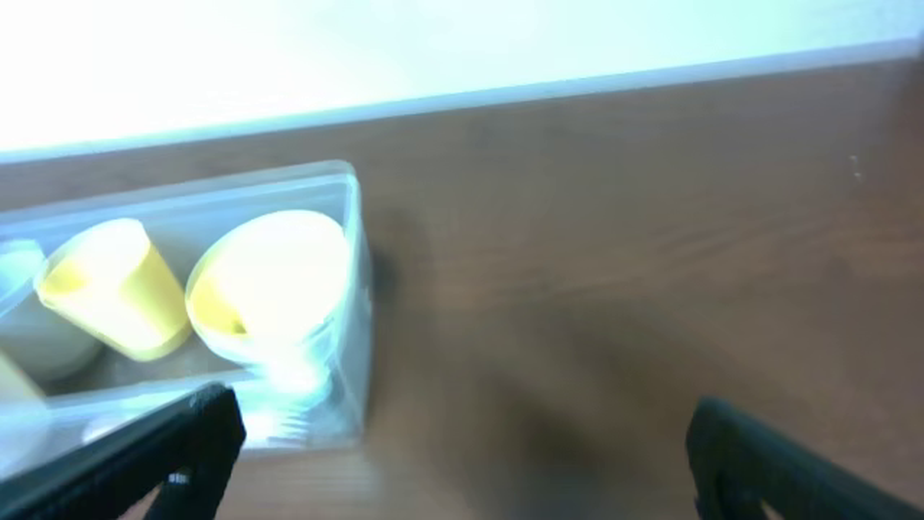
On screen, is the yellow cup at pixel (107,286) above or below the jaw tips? above
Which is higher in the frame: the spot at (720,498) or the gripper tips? the gripper tips
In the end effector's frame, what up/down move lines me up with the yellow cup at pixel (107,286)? down: 0.078 m
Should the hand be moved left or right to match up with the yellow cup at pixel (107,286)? left
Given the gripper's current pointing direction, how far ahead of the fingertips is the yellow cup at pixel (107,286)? 0.207 m
